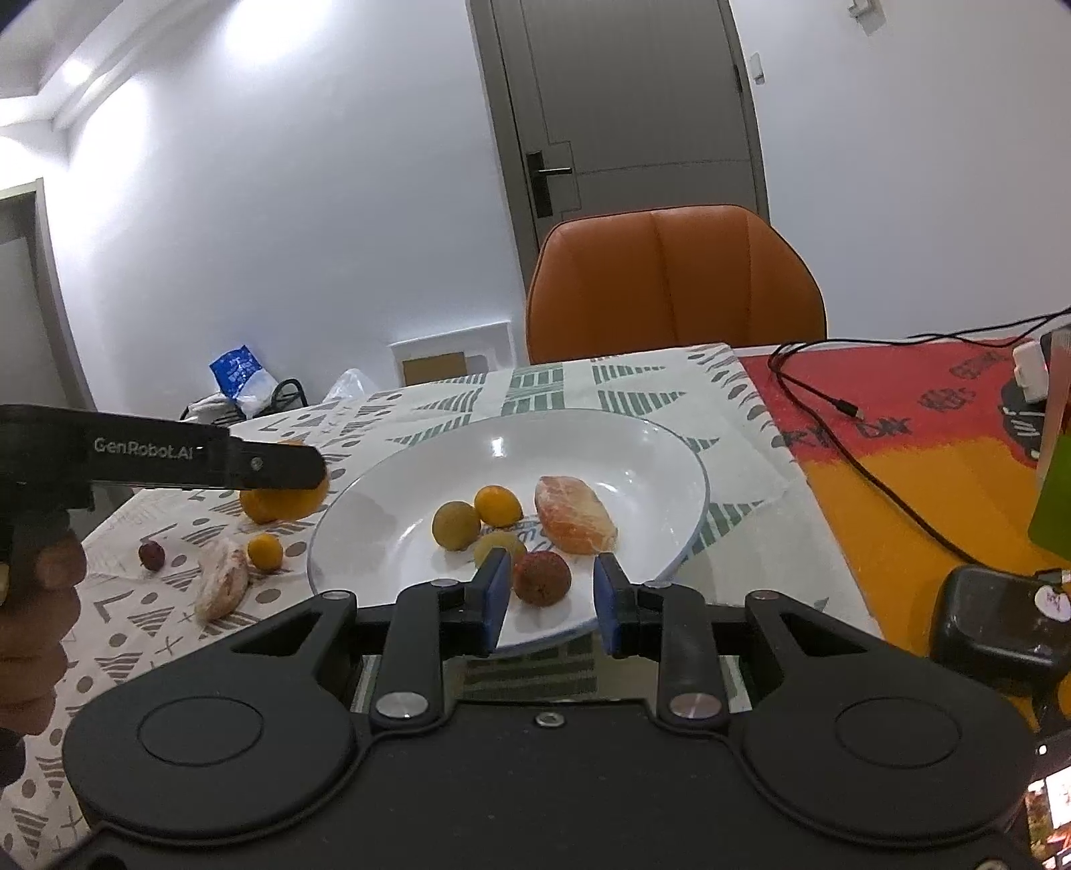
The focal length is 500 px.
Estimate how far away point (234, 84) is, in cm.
132.6
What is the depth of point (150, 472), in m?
0.112
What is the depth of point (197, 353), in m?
1.865
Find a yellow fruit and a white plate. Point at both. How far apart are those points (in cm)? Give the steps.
Yellow fruit: at (496, 506), depth ≈ 27.5 cm
White plate: at (373, 545), depth ≈ 26.6 cm
Offset in the image plane ≈ 7.3 cm
Depth offset = 27.5 − 26.6 = 0.9 cm
Total distance = √(offset in the image plane² + depth offset²) = √(7.3² + 0.9²) = 7.4 cm
